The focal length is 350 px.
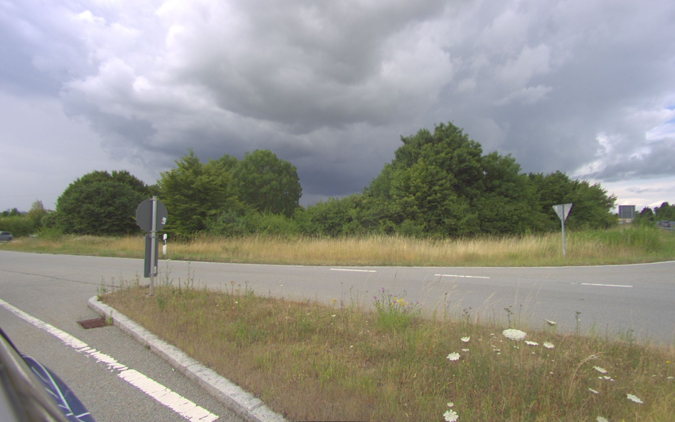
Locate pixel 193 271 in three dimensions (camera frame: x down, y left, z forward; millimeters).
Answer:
(1806, 4144, 10511)

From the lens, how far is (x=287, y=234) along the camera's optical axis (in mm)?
23988

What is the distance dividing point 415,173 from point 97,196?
32.0 metres

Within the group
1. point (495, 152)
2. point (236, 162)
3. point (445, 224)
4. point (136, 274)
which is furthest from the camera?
point (236, 162)

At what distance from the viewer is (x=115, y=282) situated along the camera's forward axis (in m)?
8.48

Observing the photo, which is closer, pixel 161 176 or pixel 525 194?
pixel 161 176

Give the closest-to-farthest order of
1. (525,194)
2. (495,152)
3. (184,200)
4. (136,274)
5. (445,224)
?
(136,274) < (184,200) < (445,224) < (525,194) < (495,152)

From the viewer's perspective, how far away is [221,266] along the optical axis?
39.5 ft

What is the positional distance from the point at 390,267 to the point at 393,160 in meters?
22.2

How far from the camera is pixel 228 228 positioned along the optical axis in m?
23.2

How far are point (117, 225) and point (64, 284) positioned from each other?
32.0 meters

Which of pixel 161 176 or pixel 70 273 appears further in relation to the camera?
pixel 161 176

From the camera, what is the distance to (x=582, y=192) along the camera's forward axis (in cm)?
3609

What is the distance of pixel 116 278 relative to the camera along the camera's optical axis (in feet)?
30.0

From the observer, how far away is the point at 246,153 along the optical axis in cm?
3184

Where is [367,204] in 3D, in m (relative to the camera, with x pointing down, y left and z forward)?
(-0.42, -2.69, 26.86)

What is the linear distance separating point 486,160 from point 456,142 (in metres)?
2.90

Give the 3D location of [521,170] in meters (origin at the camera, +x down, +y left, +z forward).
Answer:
(-3.13, -15.33, 28.34)

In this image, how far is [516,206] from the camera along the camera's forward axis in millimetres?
26962

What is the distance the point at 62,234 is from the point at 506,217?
41.0 meters

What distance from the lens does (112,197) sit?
36.6 metres

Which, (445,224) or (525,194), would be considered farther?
(525,194)

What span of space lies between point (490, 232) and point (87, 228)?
3669 centimetres
